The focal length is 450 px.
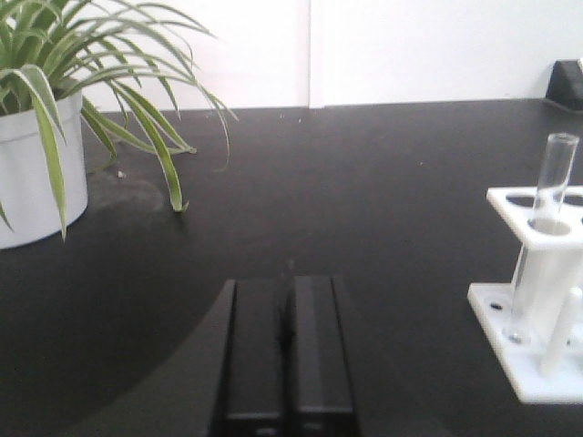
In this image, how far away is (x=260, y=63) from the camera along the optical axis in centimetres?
79.6

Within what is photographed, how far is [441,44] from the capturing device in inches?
31.49

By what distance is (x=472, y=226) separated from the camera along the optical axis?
0.457m

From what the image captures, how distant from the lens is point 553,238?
26.1 cm

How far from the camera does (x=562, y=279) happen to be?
286mm

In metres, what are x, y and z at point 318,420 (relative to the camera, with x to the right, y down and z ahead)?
(0.006, 0.036, 0.073)

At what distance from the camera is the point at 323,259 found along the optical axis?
1.333 ft

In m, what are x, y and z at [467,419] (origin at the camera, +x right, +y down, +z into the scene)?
(0.109, 0.129, 0.266)

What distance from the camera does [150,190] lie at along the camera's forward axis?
0.533m

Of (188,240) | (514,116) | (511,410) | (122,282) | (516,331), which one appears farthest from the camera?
(514,116)

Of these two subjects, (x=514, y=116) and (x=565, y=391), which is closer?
(x=565, y=391)

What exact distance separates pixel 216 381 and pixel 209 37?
30.33 inches

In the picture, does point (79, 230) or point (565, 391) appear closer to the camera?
point (565, 391)

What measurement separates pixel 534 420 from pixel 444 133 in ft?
1.652

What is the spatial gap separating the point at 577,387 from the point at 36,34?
1.550ft

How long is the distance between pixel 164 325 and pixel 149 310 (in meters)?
0.022

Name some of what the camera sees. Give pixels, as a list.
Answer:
- white round pot (41,172)

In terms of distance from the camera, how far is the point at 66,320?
0.342 meters
